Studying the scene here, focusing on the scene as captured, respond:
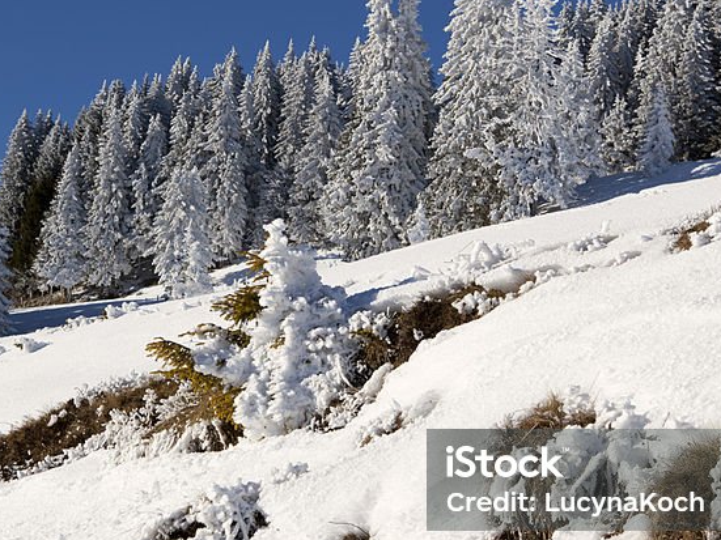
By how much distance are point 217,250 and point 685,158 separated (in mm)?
32801

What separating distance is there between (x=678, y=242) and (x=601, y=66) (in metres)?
74.1

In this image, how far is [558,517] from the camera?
6210 mm

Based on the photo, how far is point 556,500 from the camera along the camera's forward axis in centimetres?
625

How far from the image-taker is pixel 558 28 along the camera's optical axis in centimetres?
4140

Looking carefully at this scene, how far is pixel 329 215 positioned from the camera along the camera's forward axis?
5054cm

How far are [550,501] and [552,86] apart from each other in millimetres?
35478

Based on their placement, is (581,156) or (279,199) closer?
(581,156)

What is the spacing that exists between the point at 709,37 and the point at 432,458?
243 feet

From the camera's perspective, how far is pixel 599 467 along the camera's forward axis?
636 cm

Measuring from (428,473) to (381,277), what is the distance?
6.45m

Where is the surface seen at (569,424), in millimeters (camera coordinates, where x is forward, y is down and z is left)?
(7009, 1116, -1503)

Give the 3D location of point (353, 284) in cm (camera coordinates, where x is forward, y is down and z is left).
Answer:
(1350, 21, 10)

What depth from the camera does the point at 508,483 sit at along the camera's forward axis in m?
6.51

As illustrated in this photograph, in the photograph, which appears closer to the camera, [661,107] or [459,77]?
[459,77]

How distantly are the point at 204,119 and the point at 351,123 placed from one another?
28507 millimetres

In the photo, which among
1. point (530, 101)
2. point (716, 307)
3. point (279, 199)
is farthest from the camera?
point (279, 199)

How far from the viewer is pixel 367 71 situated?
49.0 meters

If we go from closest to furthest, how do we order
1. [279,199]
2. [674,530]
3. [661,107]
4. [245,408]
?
[674,530] < [245,408] < [661,107] < [279,199]

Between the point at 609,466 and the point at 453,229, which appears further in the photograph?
the point at 453,229

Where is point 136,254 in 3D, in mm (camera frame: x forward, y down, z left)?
(73609, -1210, 17245)

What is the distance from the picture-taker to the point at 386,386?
9.57 meters

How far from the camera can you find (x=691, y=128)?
64828 mm
